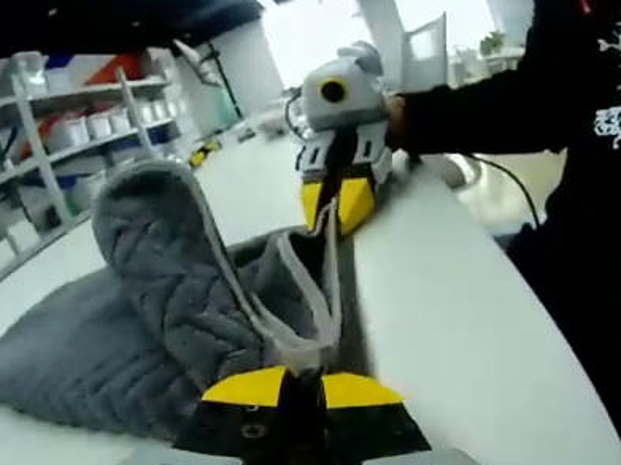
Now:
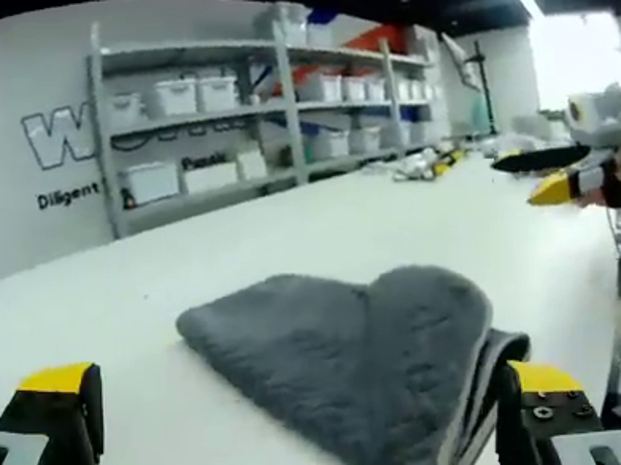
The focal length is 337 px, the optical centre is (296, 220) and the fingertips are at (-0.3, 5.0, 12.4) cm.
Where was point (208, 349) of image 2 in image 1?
[3, 390]
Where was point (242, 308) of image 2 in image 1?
[23, 334]
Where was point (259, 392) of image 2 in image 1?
[60, 403]
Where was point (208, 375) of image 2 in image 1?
[21, 421]
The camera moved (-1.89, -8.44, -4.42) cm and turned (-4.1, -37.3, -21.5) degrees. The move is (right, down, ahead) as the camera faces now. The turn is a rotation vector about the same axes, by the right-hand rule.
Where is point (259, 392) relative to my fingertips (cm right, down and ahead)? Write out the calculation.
In image 1: (60, 403)
Lens distortion: too large to triangulate
Depth ≈ 25.2 cm
Right of the camera ≈ -3.0 cm
Down from the camera ≈ 14.2 cm
From the fingertips = (right, down, depth) - fingertips = (-3.0, 14.2, 25.2) - (-0.3, 5.0, 12.4) = (-2.7, 9.2, 12.8) cm
Would the fingertips close on that exact spot? no
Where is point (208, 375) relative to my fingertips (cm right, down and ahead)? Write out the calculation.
In image 1: (21, 421)
Lens distortion: large, but it has little effect on this depth
With the camera's turn undone = (21, 421) rotated by (4.1, 37.3, 21.5) degrees = (251, 296)
Disparity in y = 296 - 375 = -79 px
Pixels from centre = 296 - 220 = 76 px
Depth = (focal length * move down - pixels from centre * move ahead) / disparity = (337 * (-8.44) - 76 * (-4.42)) / (-79) = (-2844.28 - (-335.92)) / (-79) = -2508.36 / (-79) = 31.8 cm
Right of the camera ≈ -9.2 cm
Down from the camera ≈ 16.2 cm
From the fingertips = (right, down, depth) - fingertips = (-9.2, 16.2, 31.8) - (-0.3, 5.0, 12.4) = (-8.9, 11.2, 19.4) cm
Would the fingertips close on that exact spot? no
